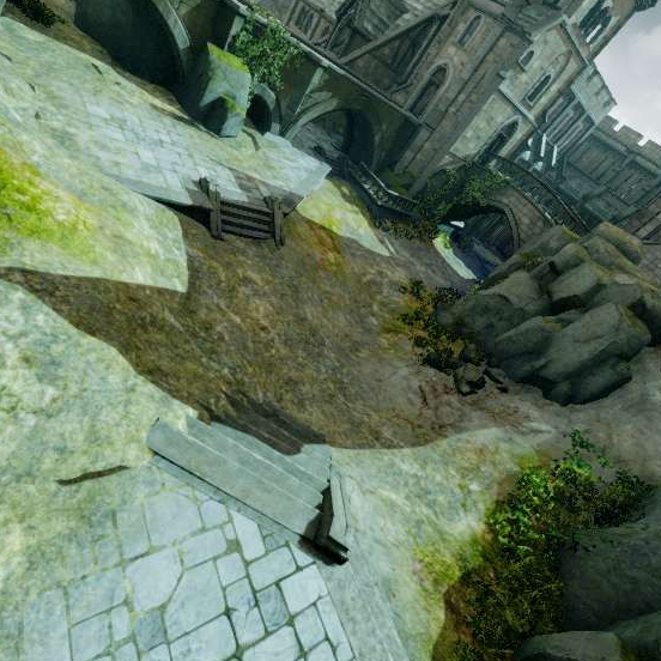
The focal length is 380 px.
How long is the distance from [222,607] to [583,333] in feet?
46.2

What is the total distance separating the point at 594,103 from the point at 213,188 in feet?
128

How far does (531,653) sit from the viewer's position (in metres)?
7.74

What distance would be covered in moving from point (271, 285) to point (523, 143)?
28022 millimetres

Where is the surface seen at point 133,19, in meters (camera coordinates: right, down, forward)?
(-8.99, -14.14, 16.72)

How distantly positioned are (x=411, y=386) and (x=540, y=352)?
5328 millimetres

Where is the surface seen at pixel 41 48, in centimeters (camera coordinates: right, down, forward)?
(-1166, -1136, 1464)

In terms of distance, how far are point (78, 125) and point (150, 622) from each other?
1444cm

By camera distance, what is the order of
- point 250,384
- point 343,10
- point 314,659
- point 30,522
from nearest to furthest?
point 30,522 < point 314,659 < point 250,384 < point 343,10

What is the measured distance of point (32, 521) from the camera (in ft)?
17.0

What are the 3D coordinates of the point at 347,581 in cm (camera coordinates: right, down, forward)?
(30, 462, 718)

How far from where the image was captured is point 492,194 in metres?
29.1

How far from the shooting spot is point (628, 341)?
43.7ft

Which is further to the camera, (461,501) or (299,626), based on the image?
(461,501)

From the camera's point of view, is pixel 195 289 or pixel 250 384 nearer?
pixel 250 384

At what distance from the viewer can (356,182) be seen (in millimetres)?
27761

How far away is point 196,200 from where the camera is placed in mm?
13301

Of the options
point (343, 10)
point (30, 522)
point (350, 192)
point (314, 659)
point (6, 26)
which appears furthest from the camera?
point (343, 10)

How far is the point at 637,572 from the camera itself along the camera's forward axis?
914 cm

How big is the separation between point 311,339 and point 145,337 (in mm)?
6139

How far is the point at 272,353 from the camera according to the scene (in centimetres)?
1172

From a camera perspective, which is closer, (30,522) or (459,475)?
(30,522)

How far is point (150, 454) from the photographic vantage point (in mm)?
6640
